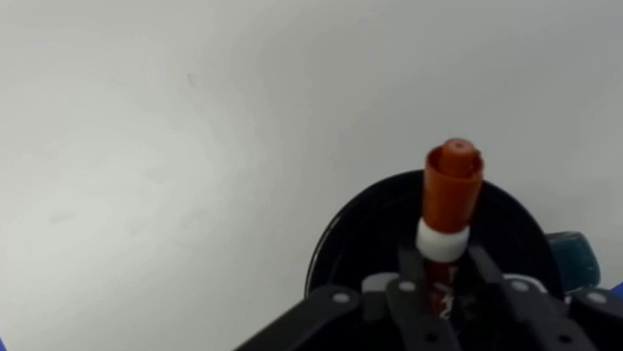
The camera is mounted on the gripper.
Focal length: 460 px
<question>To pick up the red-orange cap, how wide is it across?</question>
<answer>Approximately 17 mm.</answer>
